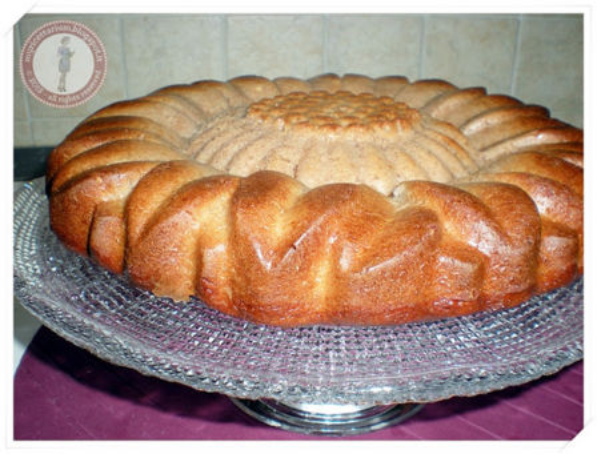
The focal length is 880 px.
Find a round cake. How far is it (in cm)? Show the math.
Location: (327, 199)
Edge pixels: (47, 183), (583, 211)
Span in the image = √((583 − 47)² + (211 − 183)²) = 537 px
Real span ≈ 27.5 cm
Distance from the camera = focal length × real span ÷ span in the image = 880 × 27.5 ÷ 537 = 45.1 cm
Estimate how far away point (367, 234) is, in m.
0.42
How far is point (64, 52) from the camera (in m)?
0.49
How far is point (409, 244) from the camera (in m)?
0.41
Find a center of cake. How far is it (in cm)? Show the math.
Location: (335, 140)
Edge pixels: (199, 135), (468, 151)
Span in the image = √((468 − 199)² + (151 − 135)²) = 269 px
Real span ≈ 15.3 cm
Distance from the camera = focal length × real span ÷ span in the image = 880 × 15.3 ÷ 269 = 50.1 cm
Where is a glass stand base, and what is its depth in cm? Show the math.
Location: (327, 416)
Edge pixels: (231, 400), (413, 414)
Span in the image = √((413 − 231)² + (414 − 400)²) = 183 px
Real span ≈ 9.8 cm
Distance from the camera = focal length × real span ÷ span in the image = 880 × 9.8 ÷ 183 = 47.1 cm
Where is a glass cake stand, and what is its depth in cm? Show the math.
Location: (289, 357)
Edge pixels: (17, 297), (581, 357)
Span in the image = √((581 − 17)² + (357 − 297)²) = 567 px
Real span ≈ 26.6 cm
Distance from the camera = focal length × real span ÷ span in the image = 880 × 26.6 ÷ 567 = 41.3 cm
